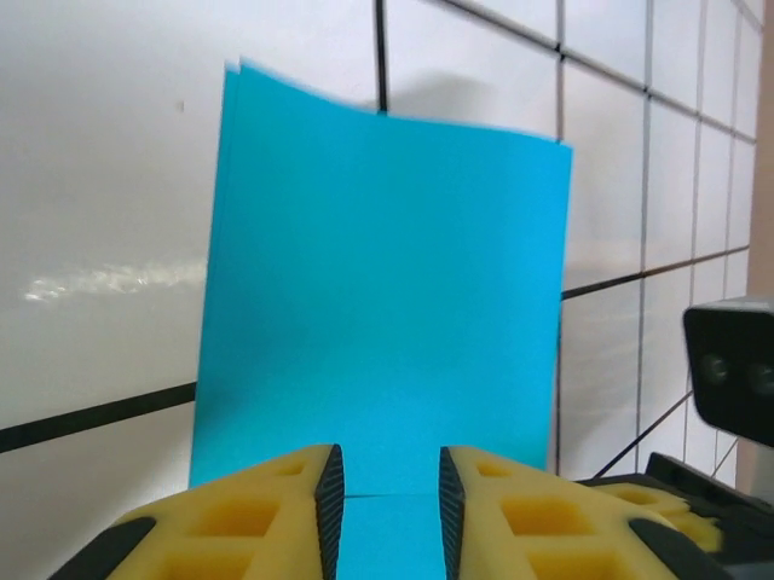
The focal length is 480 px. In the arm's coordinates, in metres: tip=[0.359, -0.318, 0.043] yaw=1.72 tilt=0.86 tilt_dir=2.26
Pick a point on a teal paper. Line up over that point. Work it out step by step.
Teal paper: pixel (388, 248)
Going straight down, the gripper lands at: (298, 427)
Gap right in the picture ~ 0.024 m
Gap up in the picture ~ 0.044 m
Picture right, in the arm's axes = (cos(yaw), sin(yaw)) = (cos(1.72), sin(1.72)) = (-0.149, 0.989)
Picture up, in the arm's axes = (-sin(yaw), cos(yaw)) = (-0.989, -0.149)
Move = gap right * picture right + gap up * picture up = 0.024 * (-0.149, 0.989) + 0.044 * (-0.989, -0.149) = (-0.047, 0.017) m
New position = tip + move = (0.359, -0.318) + (-0.047, 0.017) = (0.312, -0.301) m
Length of the move = sqrt((-0.047)**2 + 0.017**2) = 0.050 m
Lined up to begin with (within 0.02 m)? 0.050 >= 0.02, so no
